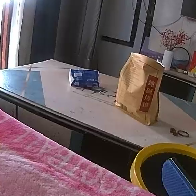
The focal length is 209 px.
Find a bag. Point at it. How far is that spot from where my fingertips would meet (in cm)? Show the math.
Where the fingertips would meet: at (79, 156), depth ≈ 13.1 cm
Bag: at (140, 91), depth ≈ 77.4 cm
Ahead = object depth - fingertip depth = 77.4 - 13.1 = 64.3 cm
Right of the fingertips ≈ 23.3 cm
Down from the fingertips ≈ -7.8 cm
Total distance = √(ahead² + right² + down²) = √(64.3² + 23.3² + (-7.8)²) = 68.8 cm
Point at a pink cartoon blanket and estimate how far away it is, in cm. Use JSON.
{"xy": [19, 168], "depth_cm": 29.6}
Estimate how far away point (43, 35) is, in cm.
196.9
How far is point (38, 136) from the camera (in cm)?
38.0
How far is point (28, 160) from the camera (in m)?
0.316
